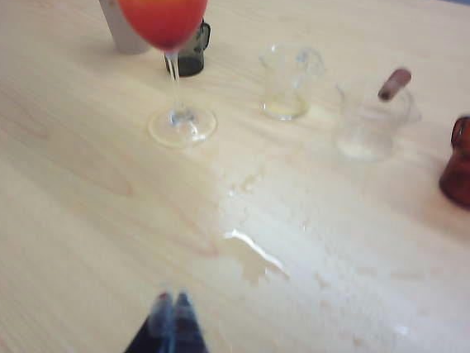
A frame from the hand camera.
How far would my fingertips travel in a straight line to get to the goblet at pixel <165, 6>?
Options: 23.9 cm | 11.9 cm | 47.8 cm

23.9 cm

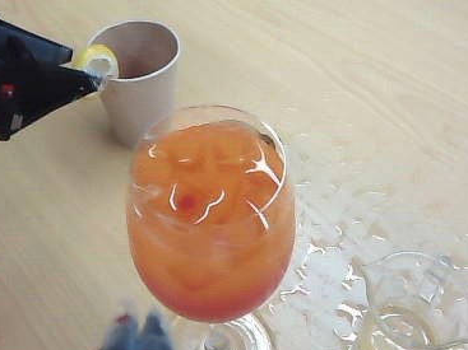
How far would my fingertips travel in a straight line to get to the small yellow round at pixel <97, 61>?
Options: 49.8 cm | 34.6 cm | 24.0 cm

34.6 cm

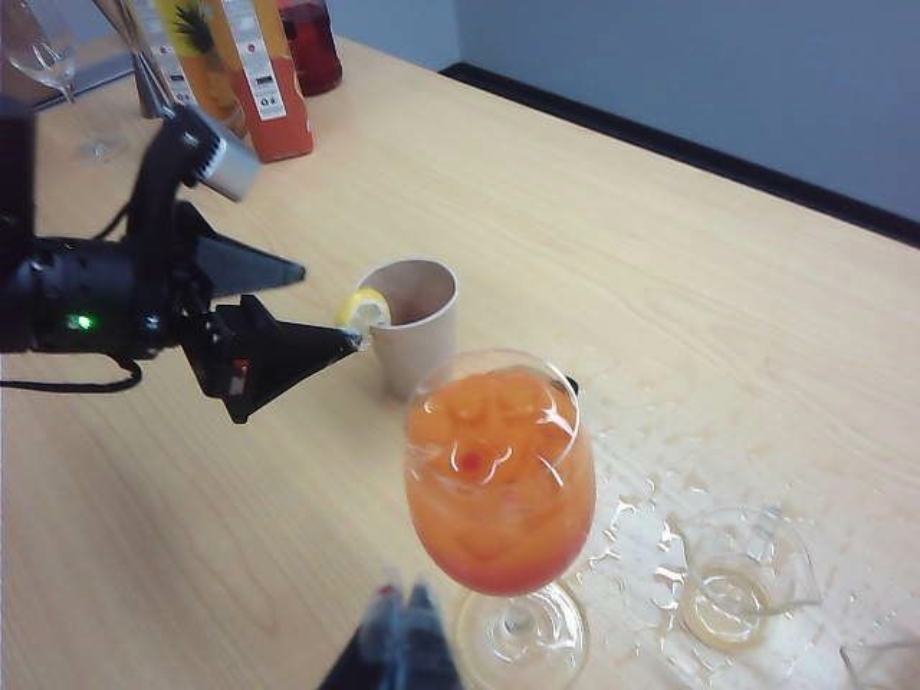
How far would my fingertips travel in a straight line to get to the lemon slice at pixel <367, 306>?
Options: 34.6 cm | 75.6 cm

34.6 cm

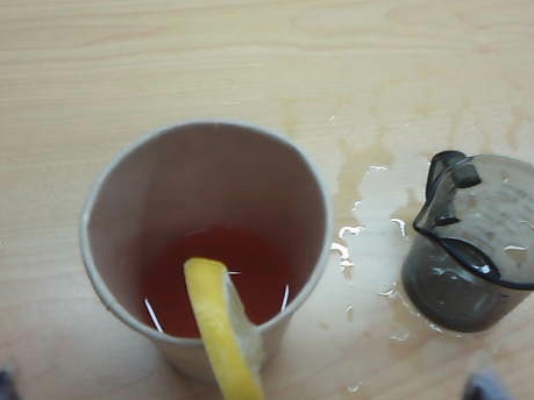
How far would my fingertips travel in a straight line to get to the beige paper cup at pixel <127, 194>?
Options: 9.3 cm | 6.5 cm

9.3 cm

